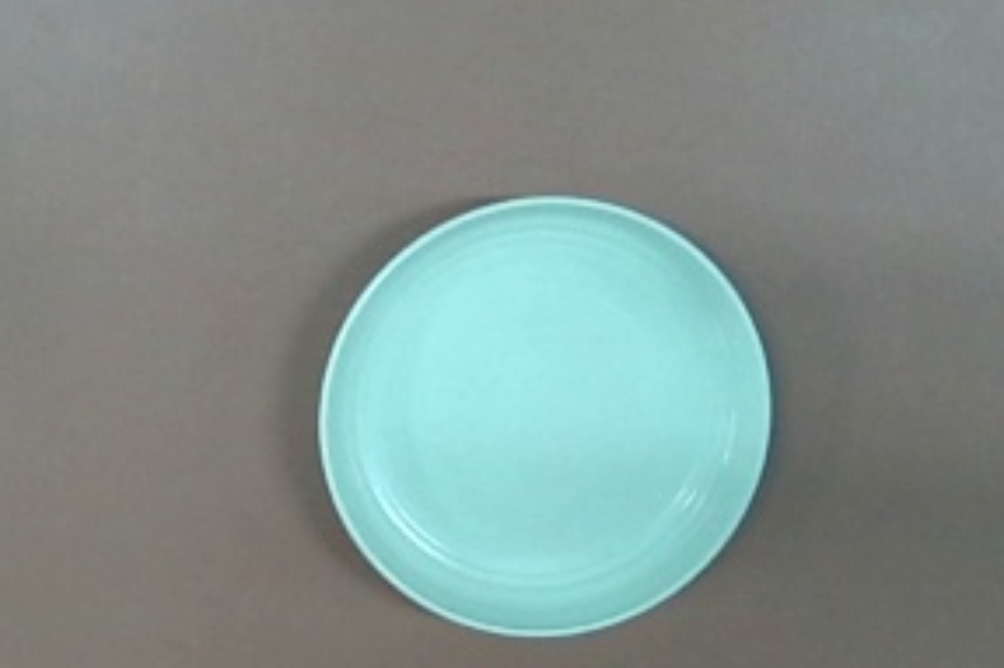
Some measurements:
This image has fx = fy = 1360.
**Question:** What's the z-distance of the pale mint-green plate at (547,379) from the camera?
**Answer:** ~0.612 meters

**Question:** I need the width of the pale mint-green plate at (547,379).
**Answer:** ~0.198 meters

